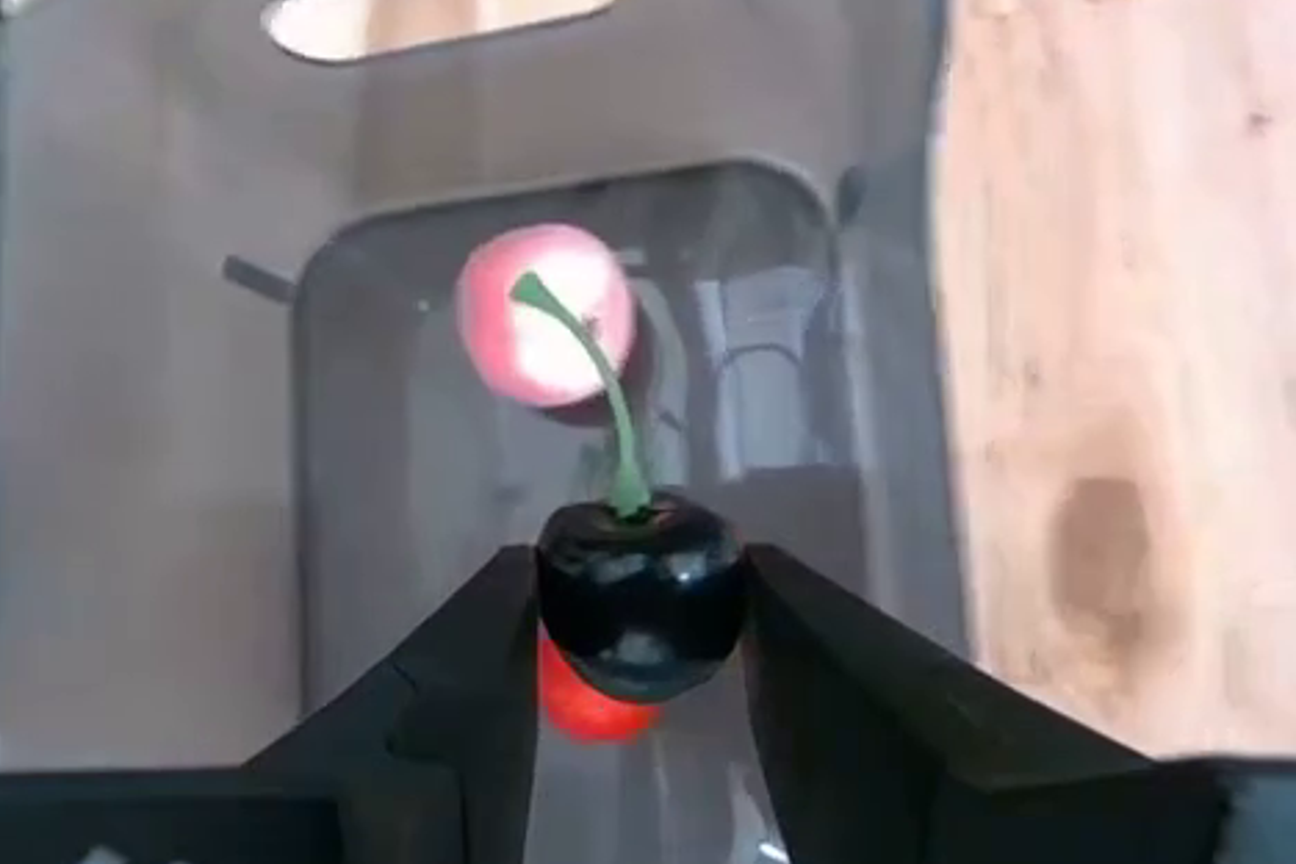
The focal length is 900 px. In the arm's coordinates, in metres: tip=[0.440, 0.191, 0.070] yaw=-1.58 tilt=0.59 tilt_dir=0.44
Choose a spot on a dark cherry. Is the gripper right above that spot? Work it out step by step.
Dark cherry: pixel (635, 588)
Spot straight below the gripper: (652, 582)
Error right in the image ~ 0.001 m
Error up in the image ~ -0.001 m
Image right, in the arm's axes = (cos(yaw), sin(yaw)) = (cos(-1.58), sin(-1.58)) = (-0.009, -1.000)
Image up, in the arm's axes = (-sin(yaw), cos(yaw)) = (1.000, -0.009)
Move = error right * image right + error up * image up = 0.001 * (-0.009, -1.000) + (-0.001) * (1.000, -0.009) = (-0.001, -0.001) m
Goal = tip + move = (0.440, 0.191) + (-0.001, -0.001) = (0.439, 0.190) m
Length of the move = sqrt((-0.001)**2 + (-0.001)**2) = 0.001 m
Lined up (within 0.02 m)? 0.001 < 0.02, so yes
